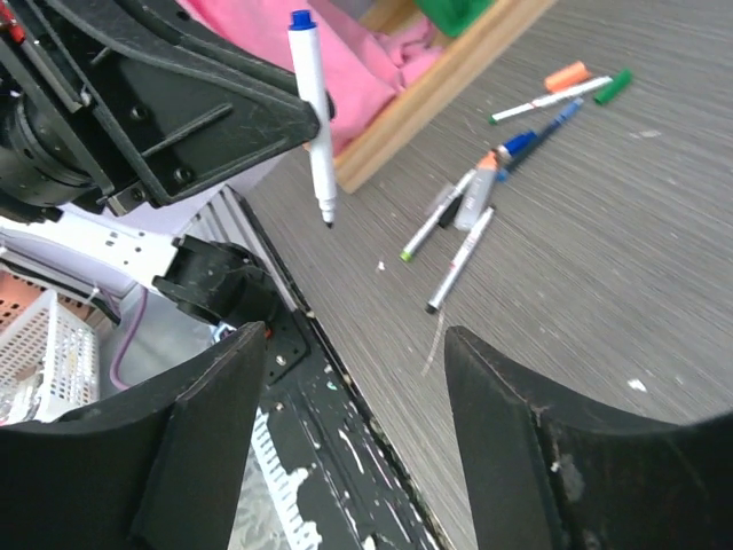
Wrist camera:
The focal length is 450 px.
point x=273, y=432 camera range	49.4 cm
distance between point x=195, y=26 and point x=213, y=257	31.5 cm
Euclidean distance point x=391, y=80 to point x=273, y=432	47.9 cm
